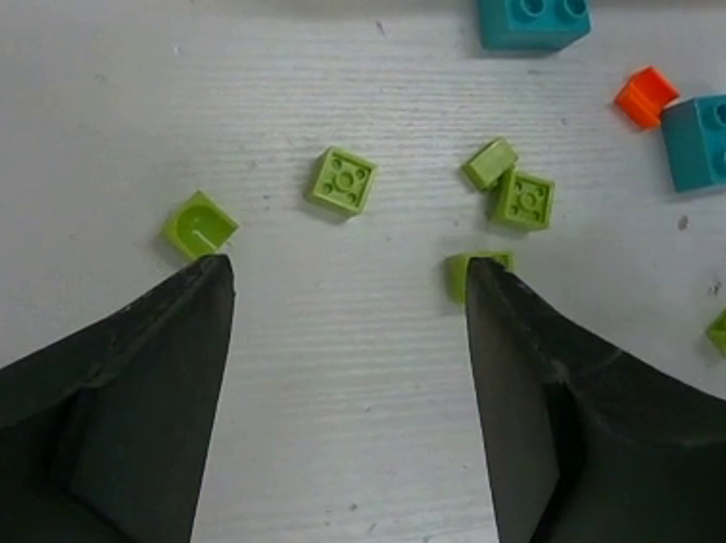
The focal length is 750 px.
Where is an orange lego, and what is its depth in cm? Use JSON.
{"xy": [646, 94], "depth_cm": 27.3}
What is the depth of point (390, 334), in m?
0.235
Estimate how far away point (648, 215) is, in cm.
27.0
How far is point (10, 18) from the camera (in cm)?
21.6
